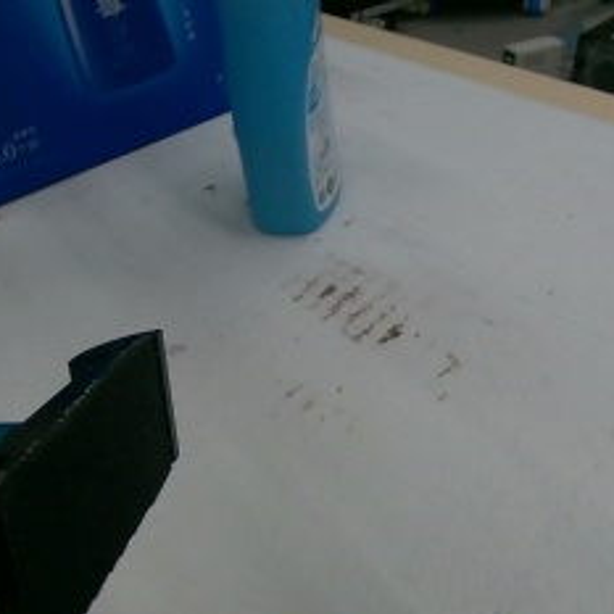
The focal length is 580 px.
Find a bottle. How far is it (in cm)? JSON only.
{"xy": [278, 111], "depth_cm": 28.1}
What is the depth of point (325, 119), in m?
0.31
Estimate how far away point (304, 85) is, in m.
0.28
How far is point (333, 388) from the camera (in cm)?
25.1
